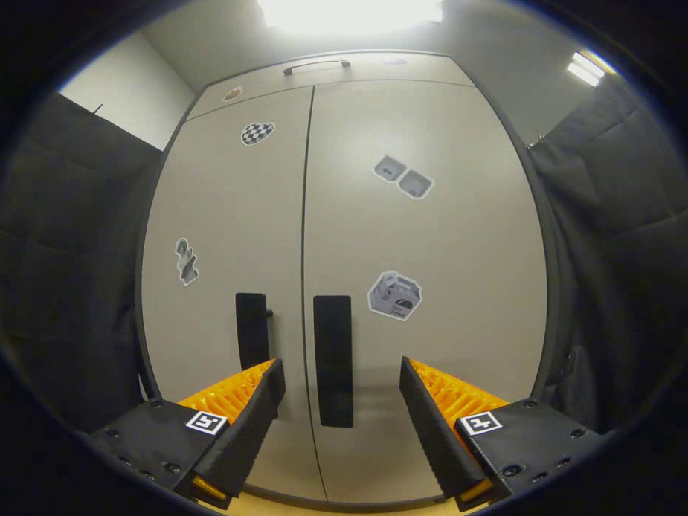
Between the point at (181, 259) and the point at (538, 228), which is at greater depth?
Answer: The point at (181, 259)
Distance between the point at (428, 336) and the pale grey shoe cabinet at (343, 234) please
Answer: Around 13 cm
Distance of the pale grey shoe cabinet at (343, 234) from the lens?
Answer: Around 23 cm
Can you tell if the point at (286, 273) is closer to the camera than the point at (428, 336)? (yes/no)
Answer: No
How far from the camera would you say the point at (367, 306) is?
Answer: Around 21 cm
